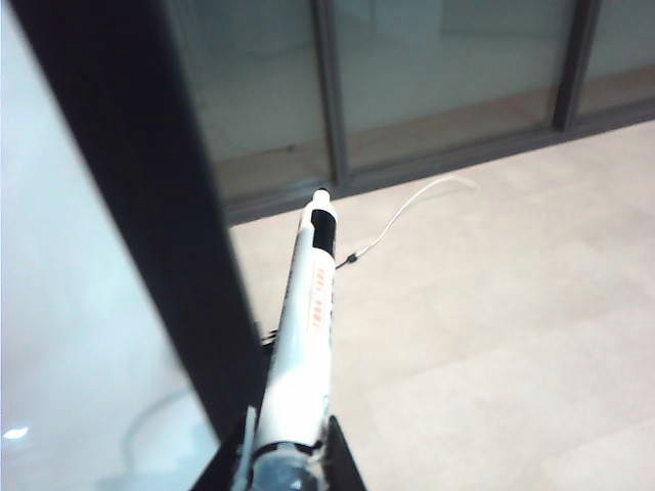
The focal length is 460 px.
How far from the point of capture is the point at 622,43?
1850 mm

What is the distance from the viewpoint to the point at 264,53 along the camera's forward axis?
1.495m

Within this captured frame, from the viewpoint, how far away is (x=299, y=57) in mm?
1533

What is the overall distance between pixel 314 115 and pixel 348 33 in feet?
0.965

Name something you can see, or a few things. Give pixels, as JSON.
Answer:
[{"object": "slim white cylindrical marker pen", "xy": [307, 327]}]

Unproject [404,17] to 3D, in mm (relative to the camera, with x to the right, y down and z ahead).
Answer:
(235, -744, 1538)

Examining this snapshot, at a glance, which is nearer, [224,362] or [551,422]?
[224,362]

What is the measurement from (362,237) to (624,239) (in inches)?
36.26

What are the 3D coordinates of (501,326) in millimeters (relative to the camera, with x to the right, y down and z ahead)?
(500, 246, 1384)

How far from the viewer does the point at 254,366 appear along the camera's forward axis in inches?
7.50

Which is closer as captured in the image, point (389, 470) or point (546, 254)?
point (389, 470)

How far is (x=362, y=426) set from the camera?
3.833 ft

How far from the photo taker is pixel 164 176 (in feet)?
0.449

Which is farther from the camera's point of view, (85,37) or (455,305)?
(455,305)

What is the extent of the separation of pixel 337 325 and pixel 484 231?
695 millimetres

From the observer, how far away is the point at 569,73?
183.8cm

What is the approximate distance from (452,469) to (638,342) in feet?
2.189

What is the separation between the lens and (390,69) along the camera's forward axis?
1.629 meters
